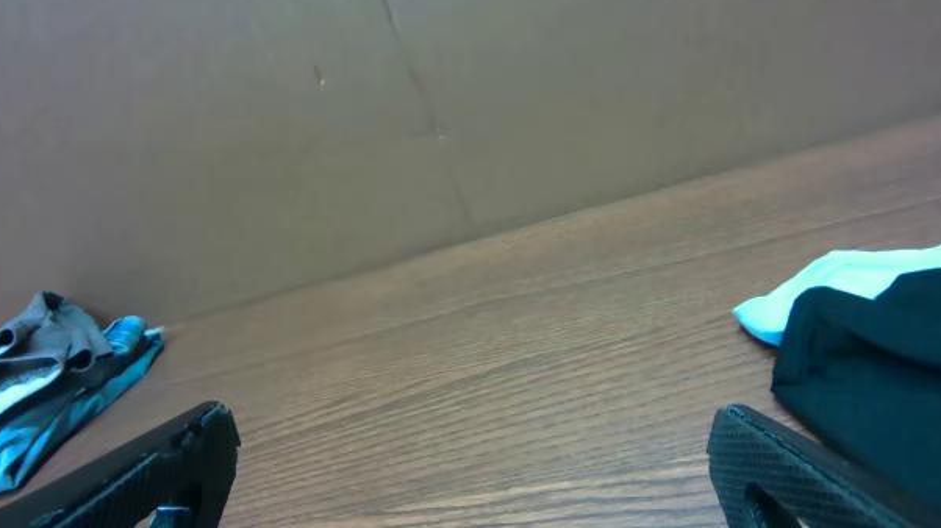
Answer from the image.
side shift to align with the light blue garment at (860,272):
right by 28 centimeters
forward reach from fingertips to the light blue garment at (860,272):
25 centimeters
